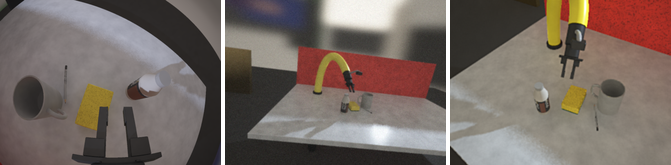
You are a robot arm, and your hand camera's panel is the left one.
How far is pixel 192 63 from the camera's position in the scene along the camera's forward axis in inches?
55.48

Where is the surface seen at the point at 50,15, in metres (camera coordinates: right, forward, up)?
(-0.288, 0.315, 0.325)

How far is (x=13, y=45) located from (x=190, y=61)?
2372 millimetres

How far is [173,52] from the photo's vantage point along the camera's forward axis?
0.388 metres

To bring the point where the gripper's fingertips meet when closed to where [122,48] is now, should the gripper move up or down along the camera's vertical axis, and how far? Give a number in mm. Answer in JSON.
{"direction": "up", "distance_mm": 160}

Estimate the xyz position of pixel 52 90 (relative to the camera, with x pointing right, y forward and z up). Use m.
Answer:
(-0.132, 0.191, -0.018)

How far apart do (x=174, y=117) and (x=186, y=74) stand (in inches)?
9.16

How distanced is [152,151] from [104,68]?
33.5cm

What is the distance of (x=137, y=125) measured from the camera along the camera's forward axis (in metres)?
0.264

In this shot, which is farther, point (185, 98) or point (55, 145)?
point (185, 98)

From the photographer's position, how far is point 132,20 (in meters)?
1.327

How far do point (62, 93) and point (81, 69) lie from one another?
3.64 inches

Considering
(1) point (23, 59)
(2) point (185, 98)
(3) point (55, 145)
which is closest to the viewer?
(3) point (55, 145)

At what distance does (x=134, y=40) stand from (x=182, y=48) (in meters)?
1.810

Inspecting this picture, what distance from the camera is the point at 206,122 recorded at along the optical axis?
1143 millimetres

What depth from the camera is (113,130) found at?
248mm

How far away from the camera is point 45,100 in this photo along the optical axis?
141mm

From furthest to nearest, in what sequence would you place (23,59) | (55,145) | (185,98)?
1. (185,98)
2. (23,59)
3. (55,145)

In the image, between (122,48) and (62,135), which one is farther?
(122,48)

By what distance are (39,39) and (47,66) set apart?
141 mm

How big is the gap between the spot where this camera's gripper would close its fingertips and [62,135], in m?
0.201

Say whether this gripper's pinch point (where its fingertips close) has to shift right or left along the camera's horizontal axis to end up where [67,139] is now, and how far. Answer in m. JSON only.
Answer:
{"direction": "left", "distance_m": 0.128}

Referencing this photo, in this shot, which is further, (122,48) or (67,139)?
(122,48)

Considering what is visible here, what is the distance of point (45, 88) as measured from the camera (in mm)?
149

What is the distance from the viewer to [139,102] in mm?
286

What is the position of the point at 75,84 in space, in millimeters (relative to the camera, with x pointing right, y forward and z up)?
(-101, 262, -7)

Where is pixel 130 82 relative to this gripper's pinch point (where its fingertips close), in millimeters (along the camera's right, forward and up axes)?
(56, 166, 36)
